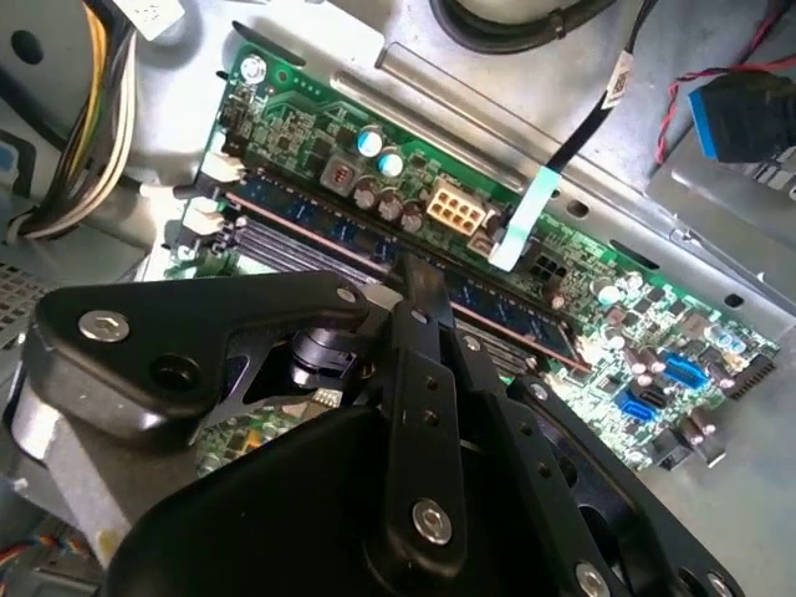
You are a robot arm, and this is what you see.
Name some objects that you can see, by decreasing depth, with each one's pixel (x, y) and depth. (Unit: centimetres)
- blue RAM module: [679, 370], 21.0 cm
- green motherboard: [634, 353], 20.8 cm
- red wire: [662, 151], 17.9 cm
- black cable: [188, 190], 17.1 cm
- black cable: [598, 113], 16.5 cm
- black cable: [474, 32], 15.9 cm
- black and blue connector: [739, 117], 13.1 cm

